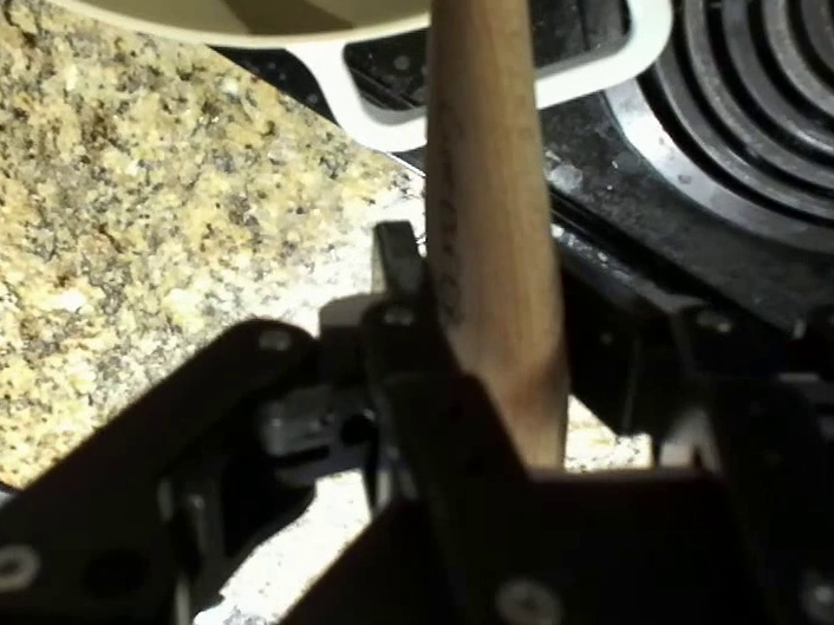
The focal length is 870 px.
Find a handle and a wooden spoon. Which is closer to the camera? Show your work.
Handle: at (386, 130), depth ≈ 20.8 cm
Wooden spoon: at (490, 248), depth ≈ 14.1 cm
Compare the depths: 14.1 < 20.8
Closer to the camera: wooden spoon
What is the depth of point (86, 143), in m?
0.432
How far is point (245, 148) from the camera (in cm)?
41.7
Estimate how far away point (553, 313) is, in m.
0.141
